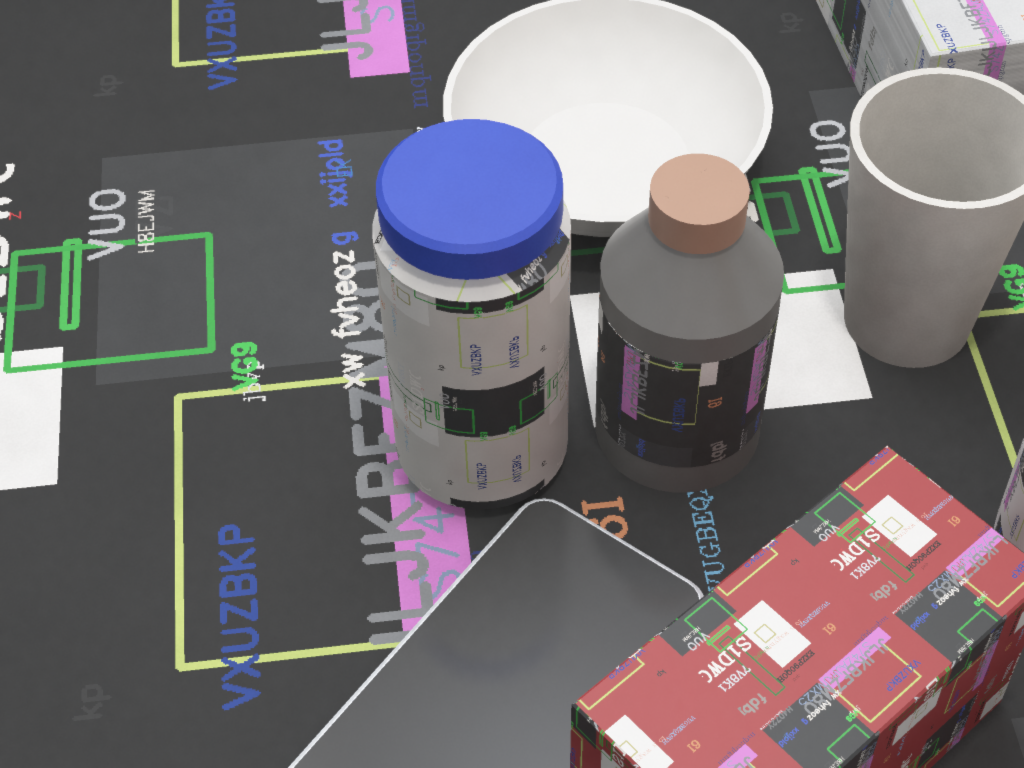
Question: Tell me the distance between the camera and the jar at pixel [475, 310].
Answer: 0.530m

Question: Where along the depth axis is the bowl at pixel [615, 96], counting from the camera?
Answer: 0.736m

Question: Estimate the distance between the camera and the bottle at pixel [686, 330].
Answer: 0.556m

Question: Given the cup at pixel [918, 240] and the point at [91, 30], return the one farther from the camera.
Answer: the point at [91, 30]

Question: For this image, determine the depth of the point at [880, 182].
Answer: 0.583m

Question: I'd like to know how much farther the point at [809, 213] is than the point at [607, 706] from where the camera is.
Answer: 0.215m

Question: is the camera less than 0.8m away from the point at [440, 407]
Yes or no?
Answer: yes

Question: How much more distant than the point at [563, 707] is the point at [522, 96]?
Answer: 0.166m

